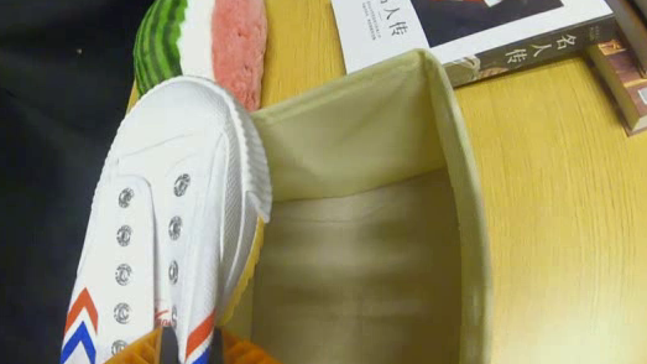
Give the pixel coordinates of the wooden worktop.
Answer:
(605, 256)

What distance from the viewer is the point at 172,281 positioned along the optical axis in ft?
0.454

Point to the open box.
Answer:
(457,207)

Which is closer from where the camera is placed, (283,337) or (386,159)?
(386,159)

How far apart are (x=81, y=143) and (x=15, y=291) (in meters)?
0.501

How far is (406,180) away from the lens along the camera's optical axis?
37.4cm

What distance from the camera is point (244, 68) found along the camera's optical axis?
420 mm

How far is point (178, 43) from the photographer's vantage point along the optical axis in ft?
1.278

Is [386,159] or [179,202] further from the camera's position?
[386,159]

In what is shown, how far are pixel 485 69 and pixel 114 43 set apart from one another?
31.77 inches

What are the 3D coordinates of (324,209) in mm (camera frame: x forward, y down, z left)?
(400, 31, -2)

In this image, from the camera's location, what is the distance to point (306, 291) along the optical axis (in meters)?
0.375

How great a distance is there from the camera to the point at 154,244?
5.80 inches

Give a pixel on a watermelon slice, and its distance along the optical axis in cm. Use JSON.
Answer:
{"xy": [203, 27], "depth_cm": 39.5}

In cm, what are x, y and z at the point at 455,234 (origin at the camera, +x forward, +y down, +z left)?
(34.0, 5.1, -11.7)

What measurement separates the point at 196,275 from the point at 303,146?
17.4cm

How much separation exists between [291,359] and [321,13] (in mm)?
480

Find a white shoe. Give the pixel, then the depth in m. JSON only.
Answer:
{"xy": [165, 232], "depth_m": 0.148}

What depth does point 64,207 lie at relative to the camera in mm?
878

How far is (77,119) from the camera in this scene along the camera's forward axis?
97.3 cm

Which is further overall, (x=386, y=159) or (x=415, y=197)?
(x=415, y=197)
